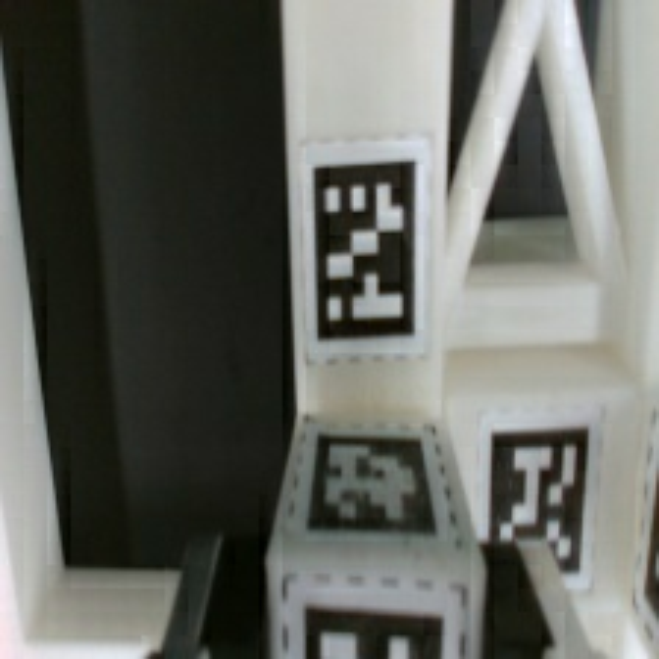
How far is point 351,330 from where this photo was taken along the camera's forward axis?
100mm

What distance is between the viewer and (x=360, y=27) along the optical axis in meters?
0.088

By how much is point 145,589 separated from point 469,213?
0.615 ft

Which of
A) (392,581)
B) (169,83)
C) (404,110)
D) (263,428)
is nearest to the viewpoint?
(392,581)

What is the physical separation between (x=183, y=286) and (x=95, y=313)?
4.0cm

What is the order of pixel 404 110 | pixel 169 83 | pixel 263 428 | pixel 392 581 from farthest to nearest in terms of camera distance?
pixel 263 428, pixel 169 83, pixel 404 110, pixel 392 581

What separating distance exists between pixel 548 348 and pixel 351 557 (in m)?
0.062

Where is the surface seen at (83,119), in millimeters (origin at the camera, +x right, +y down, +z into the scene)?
(-102, -47, 190)

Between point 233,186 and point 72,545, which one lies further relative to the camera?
point 72,545

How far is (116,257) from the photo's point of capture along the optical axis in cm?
19.9

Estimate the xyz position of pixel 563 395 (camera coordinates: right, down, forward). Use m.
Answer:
(0.049, 0.009, 0.099)

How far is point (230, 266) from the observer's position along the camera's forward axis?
198 mm

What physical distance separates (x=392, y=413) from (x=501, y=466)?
0.025m

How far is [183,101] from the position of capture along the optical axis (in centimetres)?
18.7

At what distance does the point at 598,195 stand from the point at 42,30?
200 mm

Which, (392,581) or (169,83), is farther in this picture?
(169,83)

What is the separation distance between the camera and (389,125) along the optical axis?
91 millimetres

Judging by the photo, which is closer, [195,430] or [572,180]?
[572,180]

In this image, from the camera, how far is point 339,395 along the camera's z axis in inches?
4.02

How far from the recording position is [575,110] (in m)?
0.099

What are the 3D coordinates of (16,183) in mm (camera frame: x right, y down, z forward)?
(-134, -33, 196)

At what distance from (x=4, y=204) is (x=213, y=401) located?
96 mm

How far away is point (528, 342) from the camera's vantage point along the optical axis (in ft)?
0.346
